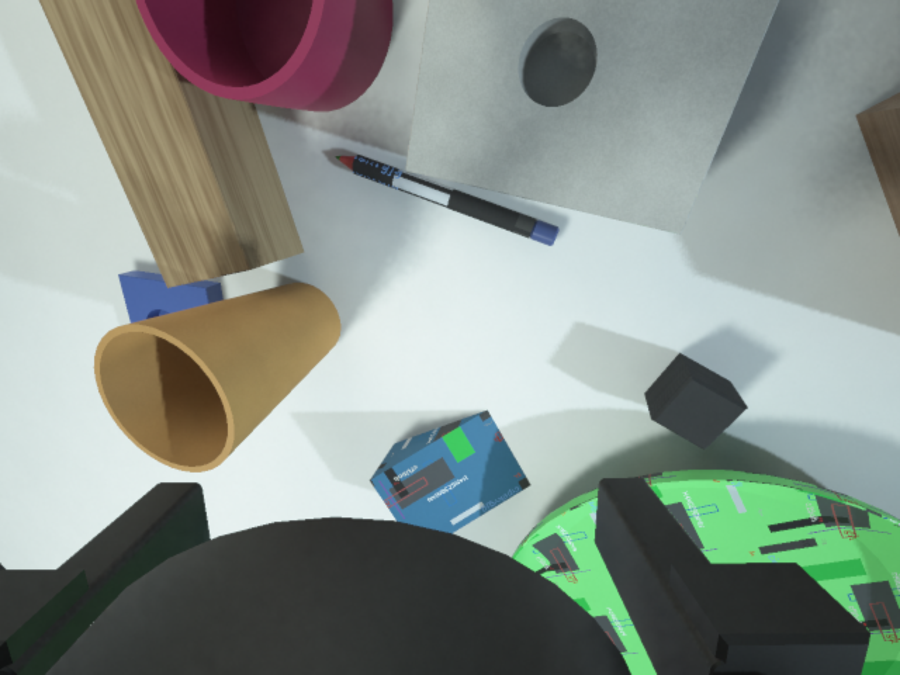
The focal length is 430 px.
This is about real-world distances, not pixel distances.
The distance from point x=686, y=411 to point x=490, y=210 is 0.13 meters.
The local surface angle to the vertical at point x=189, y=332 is 6°.
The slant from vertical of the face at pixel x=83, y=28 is 90°.
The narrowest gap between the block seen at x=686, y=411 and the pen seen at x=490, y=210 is 0.08 meters.
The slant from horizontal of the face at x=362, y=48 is 89°.
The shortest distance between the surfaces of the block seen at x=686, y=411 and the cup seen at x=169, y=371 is 0.17 meters.
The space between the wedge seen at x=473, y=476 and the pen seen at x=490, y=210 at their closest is 0.10 meters.
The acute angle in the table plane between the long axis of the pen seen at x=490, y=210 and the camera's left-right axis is 17°.
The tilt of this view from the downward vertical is 27°.
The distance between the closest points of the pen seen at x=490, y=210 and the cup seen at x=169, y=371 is 0.07 meters.
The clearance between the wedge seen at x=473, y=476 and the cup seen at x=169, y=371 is 0.07 meters.
